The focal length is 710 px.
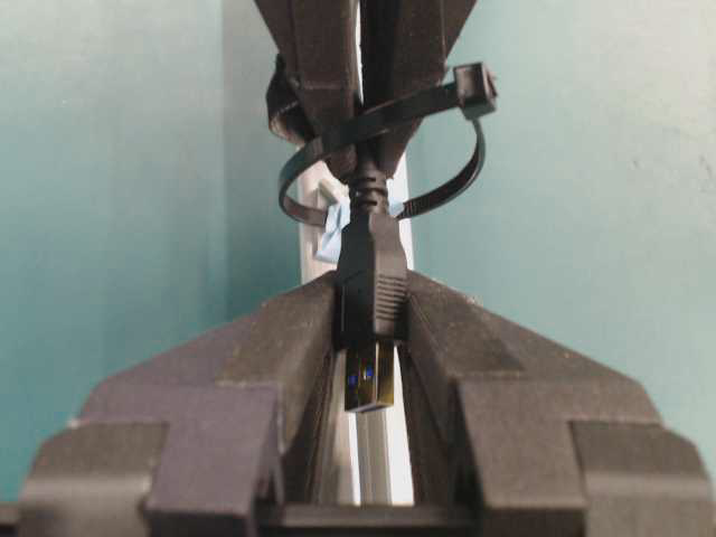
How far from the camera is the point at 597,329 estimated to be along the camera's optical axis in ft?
0.704

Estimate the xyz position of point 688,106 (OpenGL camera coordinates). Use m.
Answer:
(0.114, 0.052, -0.235)

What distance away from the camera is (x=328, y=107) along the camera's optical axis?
0.465ft

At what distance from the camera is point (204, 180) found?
21.7 cm

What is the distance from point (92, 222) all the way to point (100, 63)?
5.3 centimetres

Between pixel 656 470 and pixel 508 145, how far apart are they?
0.172m

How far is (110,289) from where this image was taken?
207 millimetres

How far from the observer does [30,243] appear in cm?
20.9

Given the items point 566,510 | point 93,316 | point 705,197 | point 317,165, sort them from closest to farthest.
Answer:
point 566,510
point 317,165
point 93,316
point 705,197

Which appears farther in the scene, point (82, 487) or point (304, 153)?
point (304, 153)

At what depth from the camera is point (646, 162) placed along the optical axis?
0.229 metres

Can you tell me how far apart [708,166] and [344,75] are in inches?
5.97

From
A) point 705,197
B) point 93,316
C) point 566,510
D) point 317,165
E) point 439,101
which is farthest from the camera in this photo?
point 705,197

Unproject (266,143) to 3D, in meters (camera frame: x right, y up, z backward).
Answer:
(-0.025, 0.037, -0.221)

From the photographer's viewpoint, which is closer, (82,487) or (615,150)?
(82,487)

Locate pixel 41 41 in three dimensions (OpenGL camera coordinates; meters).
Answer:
(-0.096, 0.071, -0.225)

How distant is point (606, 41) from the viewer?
0.239 m

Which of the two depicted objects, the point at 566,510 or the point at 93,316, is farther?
the point at 93,316

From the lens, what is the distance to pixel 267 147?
221 mm

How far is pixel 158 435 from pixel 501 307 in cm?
15.7

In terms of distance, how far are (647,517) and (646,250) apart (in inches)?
6.84

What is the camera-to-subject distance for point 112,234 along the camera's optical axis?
0.211 meters

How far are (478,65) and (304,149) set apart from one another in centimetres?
3.9
